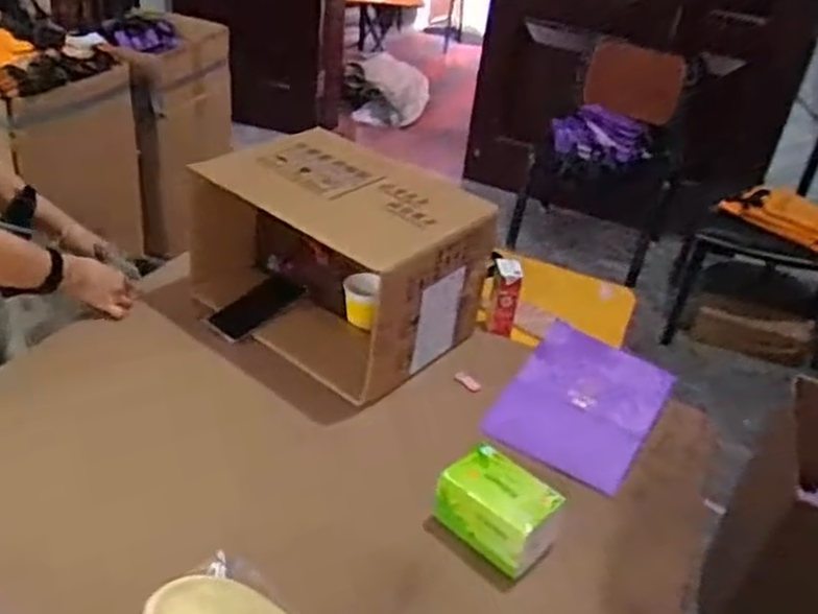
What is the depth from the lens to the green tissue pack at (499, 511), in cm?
92.5
